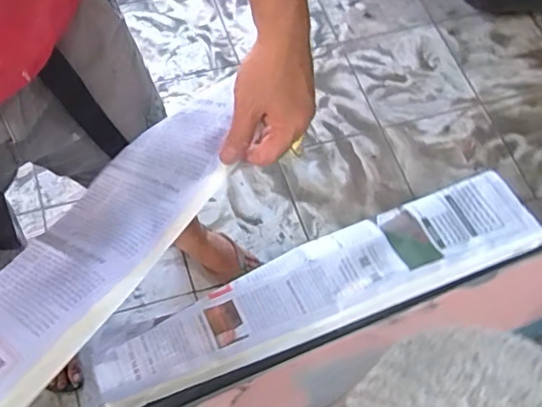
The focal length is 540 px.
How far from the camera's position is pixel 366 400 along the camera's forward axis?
0.38 meters

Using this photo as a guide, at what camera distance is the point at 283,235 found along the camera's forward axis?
136.3cm

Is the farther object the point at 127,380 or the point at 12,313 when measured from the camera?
the point at 127,380

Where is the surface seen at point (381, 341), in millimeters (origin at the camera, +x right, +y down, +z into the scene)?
(112, 142, 571)

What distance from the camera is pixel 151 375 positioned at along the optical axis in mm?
556

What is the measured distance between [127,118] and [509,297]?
0.48m

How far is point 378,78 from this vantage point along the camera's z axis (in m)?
1.64

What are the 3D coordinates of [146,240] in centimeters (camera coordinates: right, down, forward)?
(-11.7, 3.4, 49.6)

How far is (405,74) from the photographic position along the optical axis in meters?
1.64

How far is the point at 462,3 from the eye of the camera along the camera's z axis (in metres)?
1.76

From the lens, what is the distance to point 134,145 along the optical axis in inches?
23.57

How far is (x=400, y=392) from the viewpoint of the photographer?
0.38 meters

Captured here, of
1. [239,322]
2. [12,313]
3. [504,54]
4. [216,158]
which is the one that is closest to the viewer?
[12,313]

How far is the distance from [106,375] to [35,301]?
137 mm

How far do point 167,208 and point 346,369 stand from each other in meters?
0.24

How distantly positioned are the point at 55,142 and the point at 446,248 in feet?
1.57

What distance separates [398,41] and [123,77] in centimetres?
124.4

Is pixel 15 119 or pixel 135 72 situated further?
pixel 135 72

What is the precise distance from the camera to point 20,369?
41.1cm

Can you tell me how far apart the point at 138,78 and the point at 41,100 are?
153 millimetres

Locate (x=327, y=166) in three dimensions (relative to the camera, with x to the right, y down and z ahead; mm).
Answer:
(144, -95, 1464)

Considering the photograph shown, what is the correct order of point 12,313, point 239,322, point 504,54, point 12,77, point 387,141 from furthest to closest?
point 504,54 → point 387,141 → point 239,322 → point 12,313 → point 12,77

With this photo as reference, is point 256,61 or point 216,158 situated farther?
point 216,158
